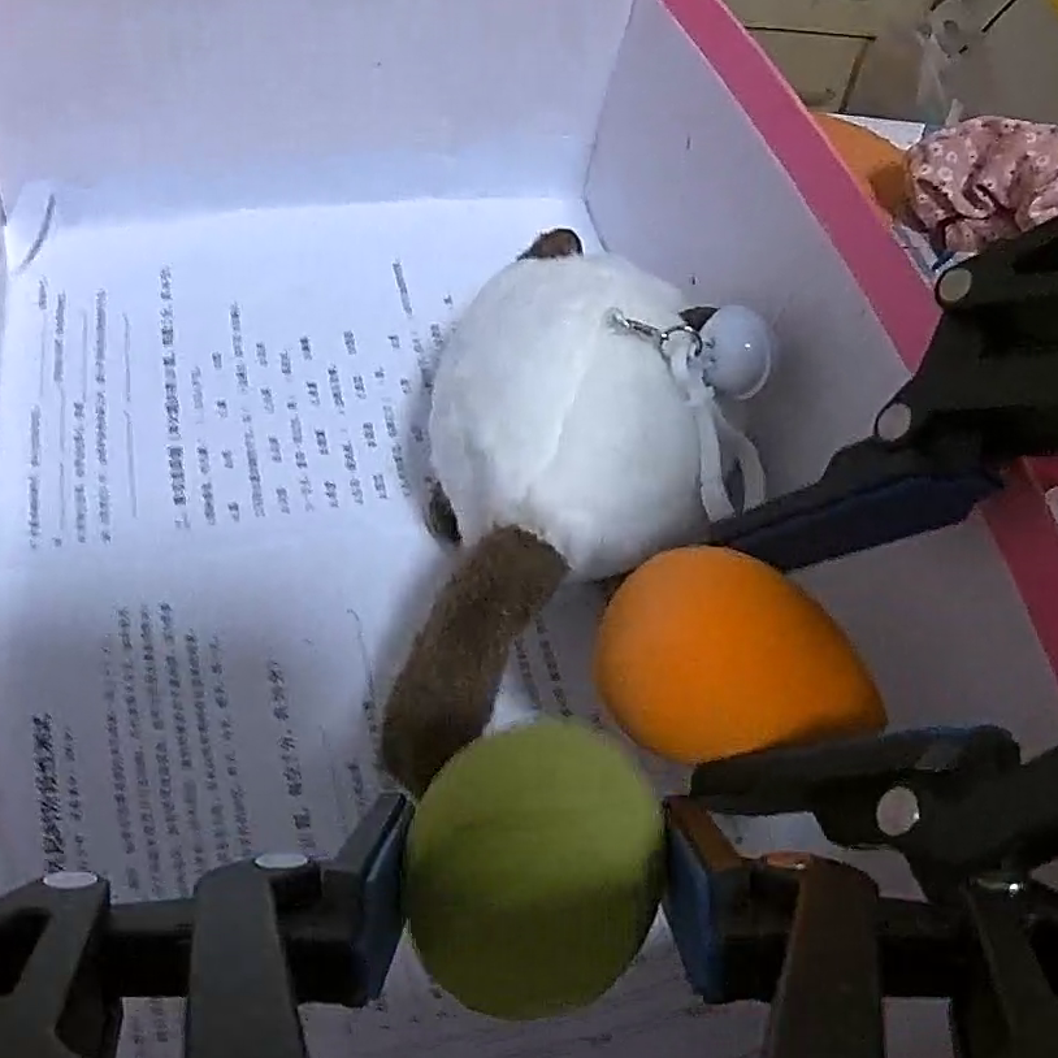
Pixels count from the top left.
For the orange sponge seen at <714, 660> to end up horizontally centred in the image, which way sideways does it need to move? left
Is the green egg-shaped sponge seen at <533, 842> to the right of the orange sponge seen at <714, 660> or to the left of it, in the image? left
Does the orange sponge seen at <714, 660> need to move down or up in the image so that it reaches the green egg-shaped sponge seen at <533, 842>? down
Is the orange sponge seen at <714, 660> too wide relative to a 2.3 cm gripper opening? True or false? true
